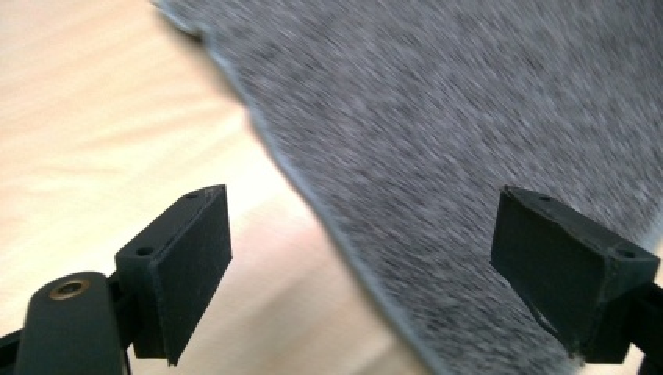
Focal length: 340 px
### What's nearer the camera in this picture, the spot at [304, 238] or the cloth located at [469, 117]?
spot at [304, 238]

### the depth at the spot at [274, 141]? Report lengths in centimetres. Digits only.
15.8

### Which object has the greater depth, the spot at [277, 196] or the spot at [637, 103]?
spot at [637, 103]

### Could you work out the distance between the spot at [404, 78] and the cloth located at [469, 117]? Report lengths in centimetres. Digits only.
4.0

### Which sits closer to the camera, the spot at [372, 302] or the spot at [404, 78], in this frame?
spot at [372, 302]

